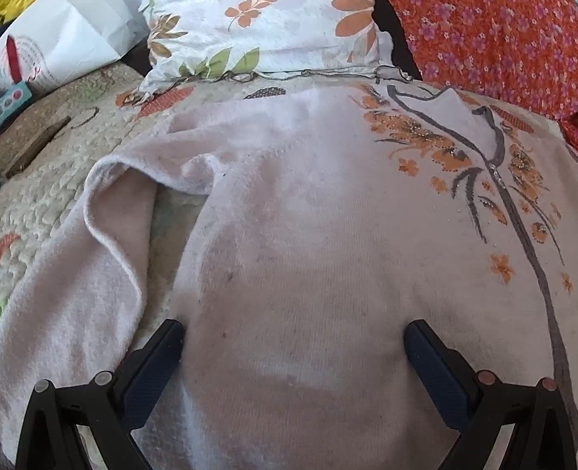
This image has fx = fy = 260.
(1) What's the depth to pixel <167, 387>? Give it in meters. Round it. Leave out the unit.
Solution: 0.09
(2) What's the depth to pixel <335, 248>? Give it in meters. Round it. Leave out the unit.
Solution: 0.14
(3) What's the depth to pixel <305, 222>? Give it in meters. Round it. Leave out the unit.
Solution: 0.15
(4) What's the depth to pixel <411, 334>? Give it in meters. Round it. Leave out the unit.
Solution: 0.09
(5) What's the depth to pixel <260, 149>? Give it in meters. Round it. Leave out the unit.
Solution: 0.19
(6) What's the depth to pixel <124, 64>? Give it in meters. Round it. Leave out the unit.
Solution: 0.44
